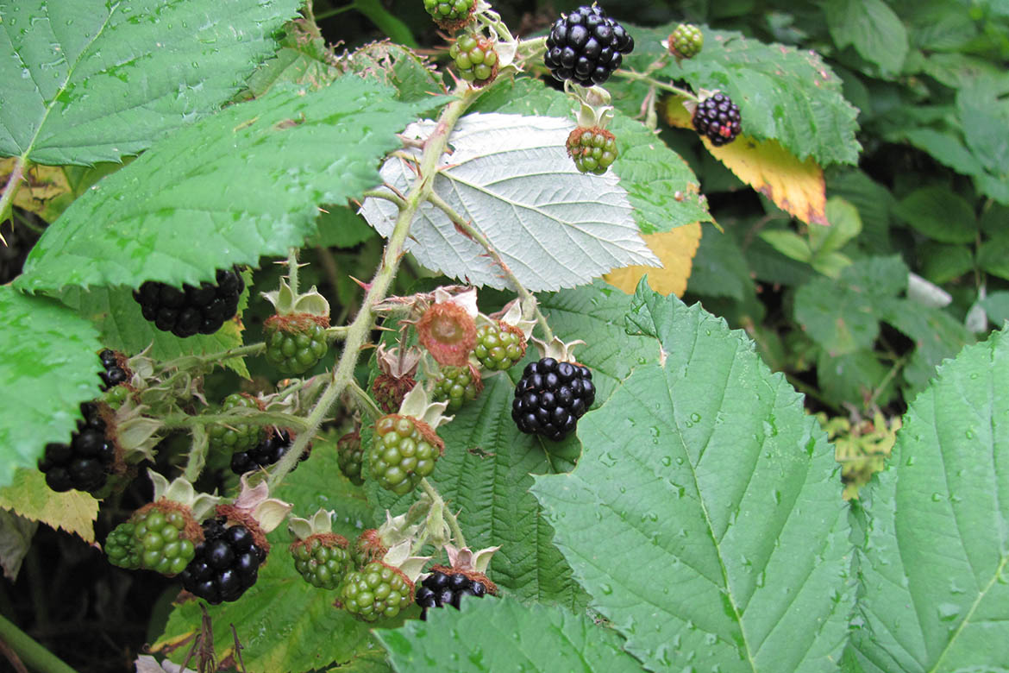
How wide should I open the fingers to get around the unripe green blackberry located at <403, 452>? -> 1.9 cm
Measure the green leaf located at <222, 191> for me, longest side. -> 10.4 cm
